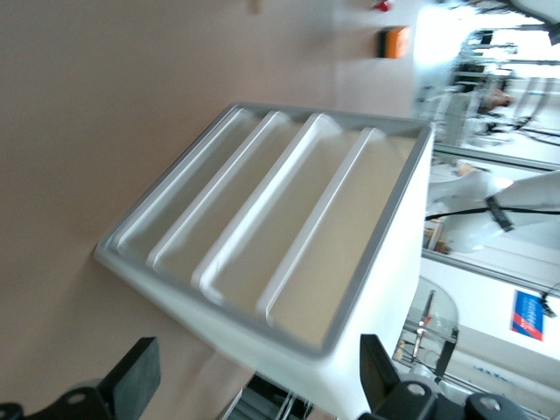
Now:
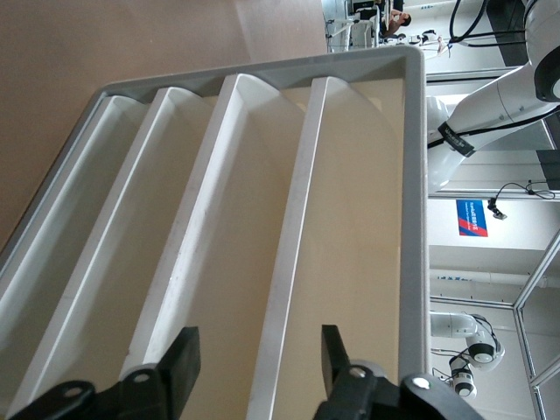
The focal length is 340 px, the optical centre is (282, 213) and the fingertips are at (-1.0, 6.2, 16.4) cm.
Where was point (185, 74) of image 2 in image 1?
[288, 106]
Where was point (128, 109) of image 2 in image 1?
[247, 118]
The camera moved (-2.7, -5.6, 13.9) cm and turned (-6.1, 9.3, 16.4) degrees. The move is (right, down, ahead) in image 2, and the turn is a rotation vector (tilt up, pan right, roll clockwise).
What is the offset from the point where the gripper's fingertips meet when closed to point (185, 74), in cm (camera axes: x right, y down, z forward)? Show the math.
Match in image 1: (288, 106)
Lens distortion: small
Without the rotation = (288, 106) rotated by (6.1, -9.3, -16.4) degrees = (194, 74)
Shift in x = 194 - 185 = 9 px, too small to triangulate
Estimated depth ≈ 27.8 cm
Right of the camera ≈ -8.0 cm
Down from the camera ≈ -11.5 cm
Offset = (right, down, depth) - fingertips = (-8.0, -11.5, 27.8) - (-1.0, 6.2, 16.4) = (-7.0, -17.7, 11.4) cm
Between the fingers? no
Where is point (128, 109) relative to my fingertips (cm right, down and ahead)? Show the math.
Match in image 1: (247, 118)
Lens distortion: small, but the shift is too small to rely on once the turn is undone
Estimated depth ≈ 30.3 cm
Right of the camera ≈ -13.9 cm
Down from the camera ≈ -9.4 cm
Offset = (right, down, depth) - fingertips = (-13.9, -9.4, 30.3) - (-1.0, 6.2, 16.4) = (-12.9, -15.6, 13.9) cm
Between the fingers? no
